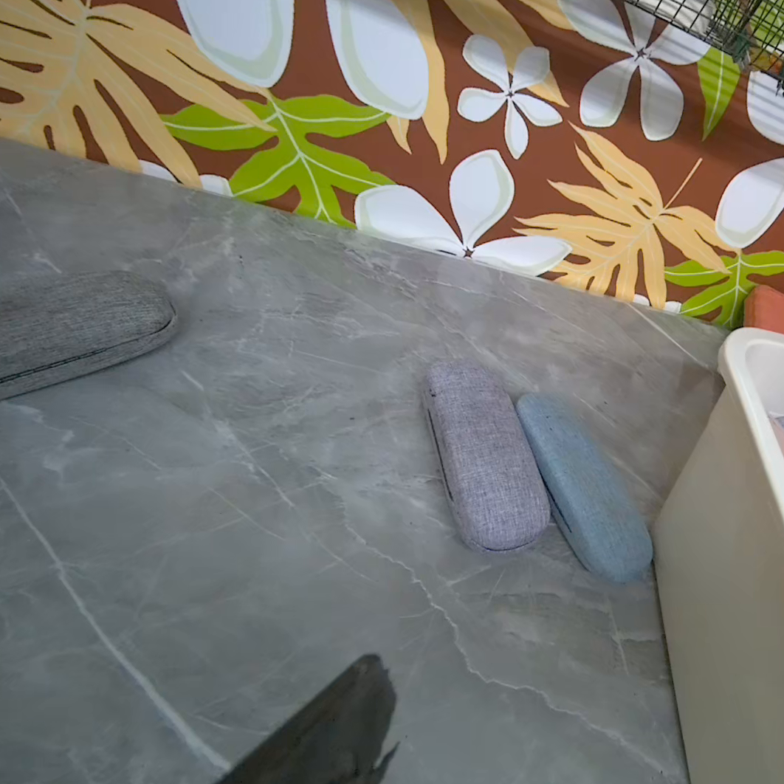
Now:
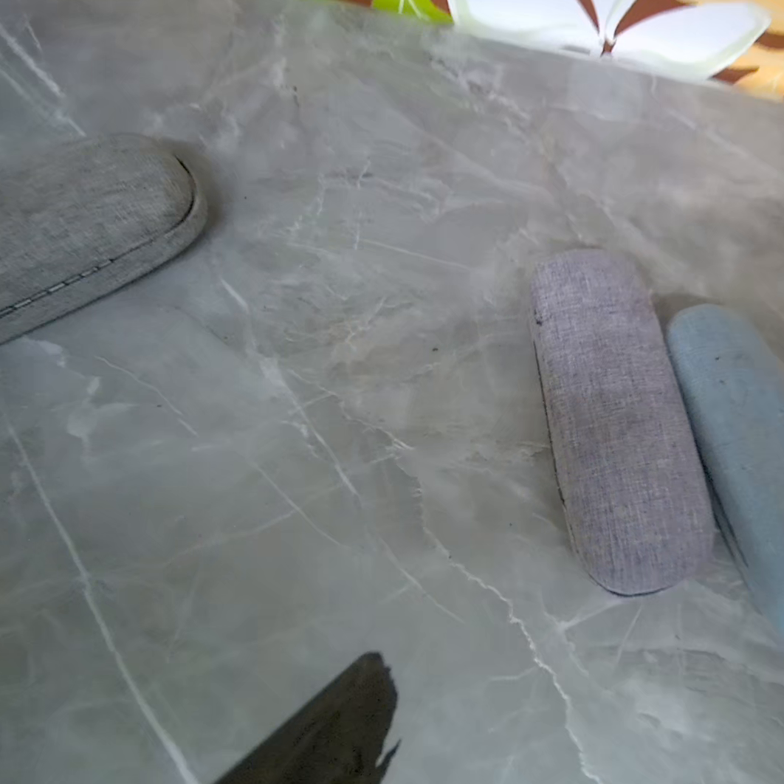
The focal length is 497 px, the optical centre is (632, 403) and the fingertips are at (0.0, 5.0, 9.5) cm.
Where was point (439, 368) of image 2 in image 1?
[355, 429]
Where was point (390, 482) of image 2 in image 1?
[320, 499]
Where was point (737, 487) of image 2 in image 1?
[562, 483]
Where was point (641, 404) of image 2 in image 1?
[501, 438]
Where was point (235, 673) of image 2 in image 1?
[195, 624]
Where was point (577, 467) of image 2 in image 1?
[462, 472]
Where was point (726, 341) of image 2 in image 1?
[553, 409]
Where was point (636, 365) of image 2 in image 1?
[498, 418]
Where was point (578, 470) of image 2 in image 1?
[463, 473]
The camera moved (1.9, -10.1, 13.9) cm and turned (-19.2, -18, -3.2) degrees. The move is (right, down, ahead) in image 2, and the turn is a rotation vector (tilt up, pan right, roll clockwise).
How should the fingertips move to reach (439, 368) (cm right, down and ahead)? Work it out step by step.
Match in image 1: (355, 429)
Lens distortion: small
Without the rotation = (355, 429) rotated by (19.2, 18, 3.2) degrees = (532, 253)
Shift in y = 253 − 368 = -115 px
Pixels from centre = 253 − 403 = -150 px
Depth = (focal length × move down − pixels from centre × move ahead) / shift = (497 × (-10.1) − (-150) × 13.9) / (-115) = (-5019.7 − (-2085)) / (-115) = -2934.7 / (-115) = 25.5 cm
Right of the camera = (x − centre x) × depth / focal length = (439 − 632) × 25.5 / 497 = -9.9 cm
Down from the camera = (y − centre y) × depth / focal length = (368 − 403) × 25.5 / 497 = -1.8 cm
From the fingertips = (right, down, depth) − fingertips = (-9.9, -1.8, 25.5) − (0.0, 5.0, 9.5) = (-9.9, -6.8, 16.0) cm
If I closed now, would that point be between the fingertips? no
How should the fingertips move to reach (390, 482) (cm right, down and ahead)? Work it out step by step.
Match in image 1: (320, 499)
Lens distortion: small
Without the rotation = (320, 499) rotated by (19.2, 18, 3.2) degrees = (508, 317)
Shift in y = 317 − 482 = -165 px
Pixels from centre = 317 − 403 = -86 px
Depth = (focal length × move down − pixels from centre × move ahead) / shift = (497 × (-10.1) − (-86) × 13.9) / (-165) = (-5019.7 − (-1195.4)) / (-165) = -3824.3 / (-165) = 23.2 cm
Right of the camera ≈ -11.3 cm
Down from the camera ≈ 3.4 cm
From the fingertips = (right, down, depth) − fingertips = (-11.3, 3.4, 23.2) − (0.0, 5.0, 9.5) = (-11.3, -1.6, 13.7) cm
If I closed now, would that point be between the fingertips? no
